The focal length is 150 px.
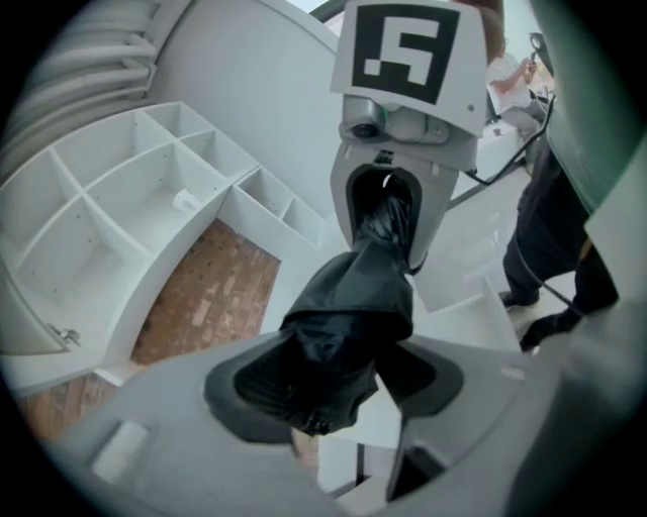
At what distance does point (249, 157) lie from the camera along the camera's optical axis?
678mm

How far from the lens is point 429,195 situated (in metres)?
0.109

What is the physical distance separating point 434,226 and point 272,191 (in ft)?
2.990

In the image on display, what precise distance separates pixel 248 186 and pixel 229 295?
594mm

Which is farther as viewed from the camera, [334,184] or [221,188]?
[221,188]

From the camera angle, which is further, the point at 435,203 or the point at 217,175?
the point at 217,175

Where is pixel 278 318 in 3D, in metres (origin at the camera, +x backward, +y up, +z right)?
(-0.659, -0.274, -0.248)

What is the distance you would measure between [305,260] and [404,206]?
741 mm

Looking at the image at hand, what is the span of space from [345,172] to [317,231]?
82.8 centimetres

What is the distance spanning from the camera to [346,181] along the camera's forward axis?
152 mm

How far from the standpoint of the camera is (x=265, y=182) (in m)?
0.781

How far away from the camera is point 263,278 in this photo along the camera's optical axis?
2.646ft

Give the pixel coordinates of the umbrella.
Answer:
(348, 324)

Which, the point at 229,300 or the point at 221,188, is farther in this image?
the point at 229,300

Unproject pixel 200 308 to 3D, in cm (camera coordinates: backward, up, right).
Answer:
(-49.4, -20.0, -53.4)

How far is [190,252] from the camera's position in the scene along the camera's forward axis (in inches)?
21.38

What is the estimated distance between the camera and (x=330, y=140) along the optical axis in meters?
0.842

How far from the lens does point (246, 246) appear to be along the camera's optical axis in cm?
80.0
